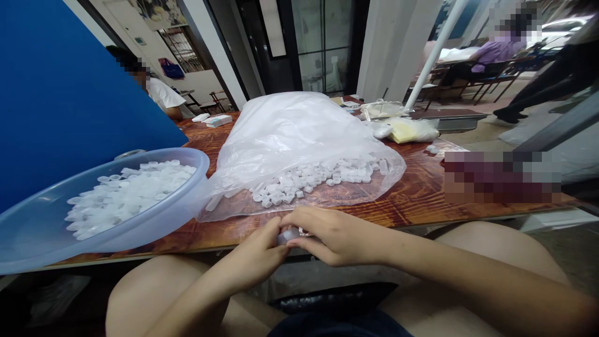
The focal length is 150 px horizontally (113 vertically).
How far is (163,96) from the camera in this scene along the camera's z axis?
1.033m

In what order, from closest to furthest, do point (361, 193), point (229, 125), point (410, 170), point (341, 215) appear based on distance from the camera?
point (341, 215) → point (361, 193) → point (410, 170) → point (229, 125)

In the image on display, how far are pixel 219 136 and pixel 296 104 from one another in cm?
44.0

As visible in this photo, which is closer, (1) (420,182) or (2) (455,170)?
(1) (420,182)

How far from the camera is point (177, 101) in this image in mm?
1096

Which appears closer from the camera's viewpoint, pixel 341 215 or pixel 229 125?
pixel 341 215

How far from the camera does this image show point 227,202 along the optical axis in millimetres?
358

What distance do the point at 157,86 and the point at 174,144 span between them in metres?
0.785

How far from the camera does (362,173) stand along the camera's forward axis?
14.48 inches

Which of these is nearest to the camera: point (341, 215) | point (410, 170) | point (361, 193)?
point (341, 215)

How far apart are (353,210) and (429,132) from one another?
414mm

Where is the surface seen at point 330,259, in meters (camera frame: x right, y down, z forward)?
(0.036, 0.132, 0.164)

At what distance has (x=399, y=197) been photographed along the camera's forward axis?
0.312m

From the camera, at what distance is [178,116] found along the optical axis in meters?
1.145

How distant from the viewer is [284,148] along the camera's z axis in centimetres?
42.7

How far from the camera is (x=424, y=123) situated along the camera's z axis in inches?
17.68

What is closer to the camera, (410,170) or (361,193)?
(361,193)

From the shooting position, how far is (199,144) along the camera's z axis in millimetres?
707

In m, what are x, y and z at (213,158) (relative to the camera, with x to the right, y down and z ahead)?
(-0.332, -0.060, 0.574)

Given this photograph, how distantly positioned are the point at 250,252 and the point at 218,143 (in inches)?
26.09

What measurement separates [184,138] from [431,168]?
0.965 m

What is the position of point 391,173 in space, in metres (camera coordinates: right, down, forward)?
(0.216, 0.010, 0.338)

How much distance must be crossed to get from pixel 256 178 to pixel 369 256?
0.228 m
